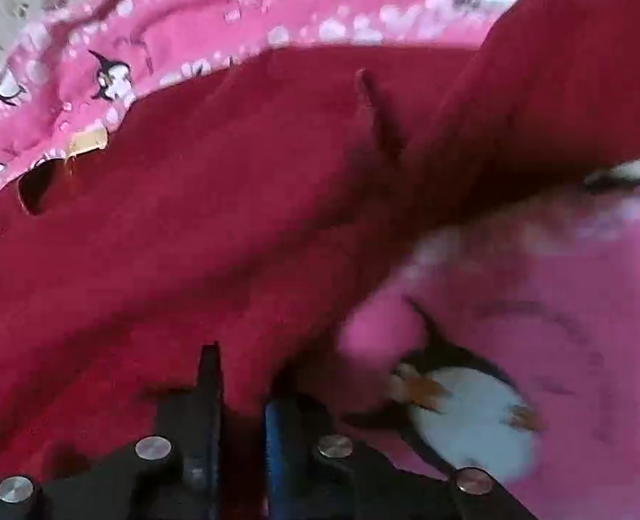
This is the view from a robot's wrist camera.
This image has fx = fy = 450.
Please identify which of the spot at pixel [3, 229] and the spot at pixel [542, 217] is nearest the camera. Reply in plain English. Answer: In the depth comparison of the spot at pixel [3, 229] and the spot at pixel [542, 217], the closer one is the spot at pixel [542, 217].
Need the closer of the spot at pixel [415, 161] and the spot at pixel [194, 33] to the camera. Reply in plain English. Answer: Weighing the spot at pixel [415, 161] against the spot at pixel [194, 33] for camera distance, the nearer is the spot at pixel [415, 161].
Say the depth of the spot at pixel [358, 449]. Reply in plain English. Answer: The spot at pixel [358, 449] is at a depth of 8.4 centimetres.
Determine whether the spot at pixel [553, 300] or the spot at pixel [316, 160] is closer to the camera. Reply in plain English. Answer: Of the spot at pixel [553, 300] and the spot at pixel [316, 160], the shallower in depth is the spot at pixel [553, 300].
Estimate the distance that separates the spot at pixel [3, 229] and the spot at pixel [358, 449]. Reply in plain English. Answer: The distance of the spot at pixel [3, 229] from the spot at pixel [358, 449] is about 29.7 centimetres.
